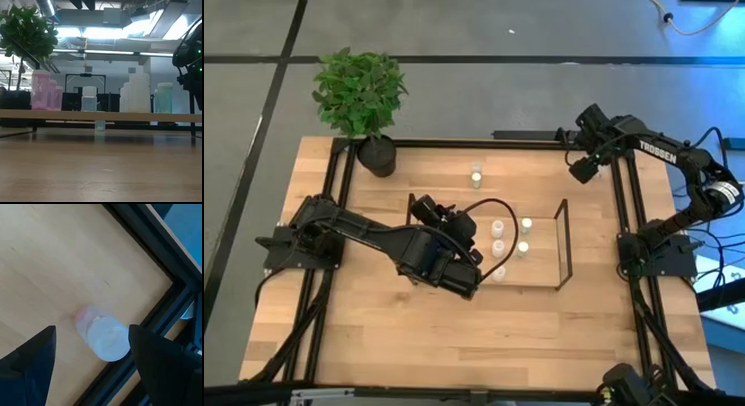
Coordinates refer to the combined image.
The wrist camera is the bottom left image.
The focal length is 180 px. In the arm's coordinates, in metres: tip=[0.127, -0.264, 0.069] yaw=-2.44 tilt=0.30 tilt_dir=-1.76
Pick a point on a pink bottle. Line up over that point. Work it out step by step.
Pink bottle: at (105, 334)
Where the gripper would land: (66, 310)
Offset right in the image ≈ 0.019 m
Offset up in the image ≈ -0.008 m
Image right, in the arm's axes = (cos(yaw), sin(yaw)) = (cos(-2.44), sin(-2.44)) = (-0.764, -0.645)
Image up, in the arm's axes = (-sin(yaw), cos(yaw)) = (0.645, -0.764)
Move = offset right × image right + offset up × image up = 0.019 × (-0.764, -0.645) + (-0.008) × (0.645, -0.764) = (-0.020, -0.006) m
Target = tip + move = (0.127, -0.264) + (-0.020, -0.006) = (0.107, -0.270) m
Length of the move = √((-0.020)² + (-0.006)²) = 0.021 m
Lined up already (within 0.02 m)? 0.021 ≥ 0.02, so no
